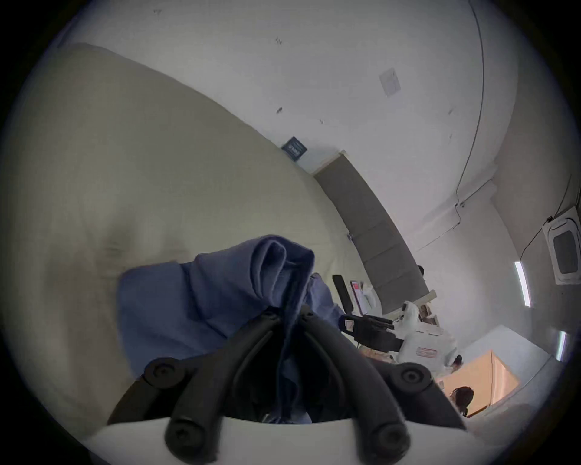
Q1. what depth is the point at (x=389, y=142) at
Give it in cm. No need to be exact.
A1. 127 centimeters

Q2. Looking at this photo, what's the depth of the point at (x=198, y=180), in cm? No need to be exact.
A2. 31 centimeters

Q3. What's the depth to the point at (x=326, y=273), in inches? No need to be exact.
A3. 21 inches

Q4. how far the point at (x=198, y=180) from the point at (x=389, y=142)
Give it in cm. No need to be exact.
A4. 163 centimeters

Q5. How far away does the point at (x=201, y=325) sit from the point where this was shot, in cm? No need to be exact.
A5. 16 centimeters

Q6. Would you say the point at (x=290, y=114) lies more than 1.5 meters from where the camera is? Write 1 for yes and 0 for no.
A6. 0

